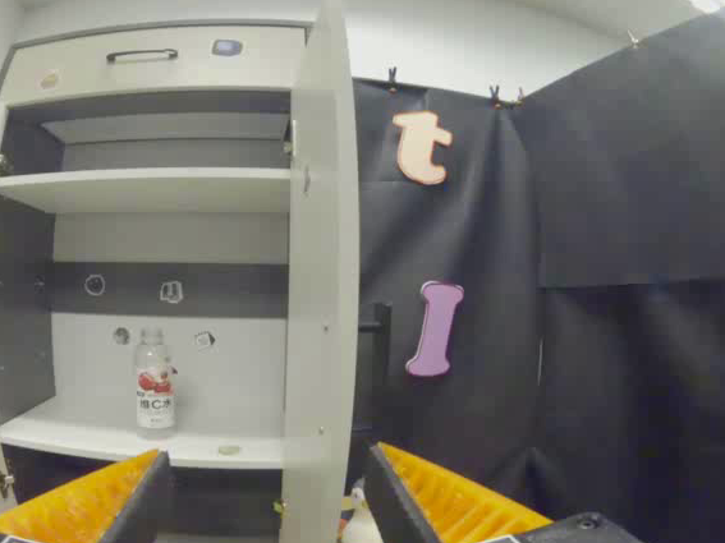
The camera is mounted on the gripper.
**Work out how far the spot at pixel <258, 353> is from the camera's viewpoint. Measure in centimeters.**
73.0 cm.

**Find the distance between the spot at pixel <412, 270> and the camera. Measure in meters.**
1.168 m.

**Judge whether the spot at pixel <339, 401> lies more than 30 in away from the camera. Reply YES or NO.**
NO.

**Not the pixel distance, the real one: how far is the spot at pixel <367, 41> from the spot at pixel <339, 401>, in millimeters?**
1446 mm.

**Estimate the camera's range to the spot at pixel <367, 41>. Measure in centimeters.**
127.7 cm.

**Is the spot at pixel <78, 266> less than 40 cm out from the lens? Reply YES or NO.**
NO.

